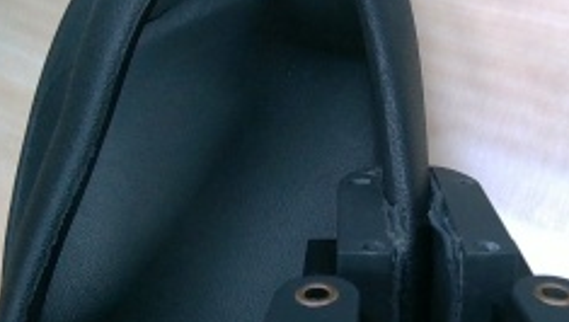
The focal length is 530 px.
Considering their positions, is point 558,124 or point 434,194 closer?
point 434,194

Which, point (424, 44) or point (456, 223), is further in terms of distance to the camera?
point (424, 44)

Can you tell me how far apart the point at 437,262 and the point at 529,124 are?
0.317 feet

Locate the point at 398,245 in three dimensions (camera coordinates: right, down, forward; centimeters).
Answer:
(1.8, 1.4, 8.2)

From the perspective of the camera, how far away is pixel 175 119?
0.176 meters

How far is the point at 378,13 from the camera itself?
0.094m

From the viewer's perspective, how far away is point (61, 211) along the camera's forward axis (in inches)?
4.03

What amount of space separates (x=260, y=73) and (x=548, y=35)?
9.7 cm

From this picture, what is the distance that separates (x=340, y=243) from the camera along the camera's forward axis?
78 millimetres

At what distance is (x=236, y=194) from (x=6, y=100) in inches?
5.53

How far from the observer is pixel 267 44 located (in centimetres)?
18.1

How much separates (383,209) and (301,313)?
2.7cm

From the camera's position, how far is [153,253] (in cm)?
15.8

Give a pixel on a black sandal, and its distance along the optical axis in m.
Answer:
[216,185], 0.165 m

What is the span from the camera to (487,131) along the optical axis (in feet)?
0.530

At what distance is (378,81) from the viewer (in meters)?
0.093

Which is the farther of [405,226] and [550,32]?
[550,32]

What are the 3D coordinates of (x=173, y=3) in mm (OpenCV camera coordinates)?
(-38, -55, 195)
